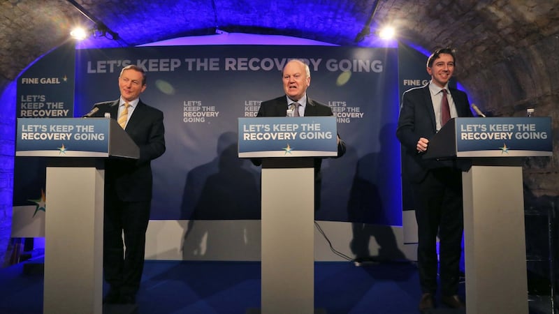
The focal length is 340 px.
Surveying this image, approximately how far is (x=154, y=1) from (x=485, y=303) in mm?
3816

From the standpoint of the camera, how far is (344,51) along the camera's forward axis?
3.98 meters

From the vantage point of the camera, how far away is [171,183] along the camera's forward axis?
3953mm

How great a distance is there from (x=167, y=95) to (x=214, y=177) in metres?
1.12

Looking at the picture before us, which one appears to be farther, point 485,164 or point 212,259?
point 212,259

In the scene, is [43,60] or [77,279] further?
[43,60]

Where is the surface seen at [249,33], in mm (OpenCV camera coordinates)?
(-370, -1537, 4273)

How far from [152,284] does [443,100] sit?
2.75 metres

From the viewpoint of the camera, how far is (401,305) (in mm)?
2449

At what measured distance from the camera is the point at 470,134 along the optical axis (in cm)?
164

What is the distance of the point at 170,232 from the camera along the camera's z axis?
12.9 ft

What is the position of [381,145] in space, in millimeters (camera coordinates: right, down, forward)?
(1158, -131, 3904)

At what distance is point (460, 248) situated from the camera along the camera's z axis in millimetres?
2285

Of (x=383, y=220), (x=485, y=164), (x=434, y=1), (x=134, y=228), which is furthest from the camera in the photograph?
(x=383, y=220)

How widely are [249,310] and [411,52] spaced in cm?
330

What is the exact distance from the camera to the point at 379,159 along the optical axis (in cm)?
389

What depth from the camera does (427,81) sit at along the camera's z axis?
12.7ft

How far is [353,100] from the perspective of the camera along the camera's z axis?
3957 mm

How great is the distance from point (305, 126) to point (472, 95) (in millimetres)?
2969

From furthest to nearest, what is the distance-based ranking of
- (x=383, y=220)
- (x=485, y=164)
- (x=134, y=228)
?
(x=383, y=220), (x=134, y=228), (x=485, y=164)

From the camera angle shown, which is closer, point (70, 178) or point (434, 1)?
point (70, 178)

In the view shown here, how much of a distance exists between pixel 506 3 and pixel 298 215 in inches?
99.2

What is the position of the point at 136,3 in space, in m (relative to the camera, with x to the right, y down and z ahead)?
(-1.50, -1.60, 3.59)
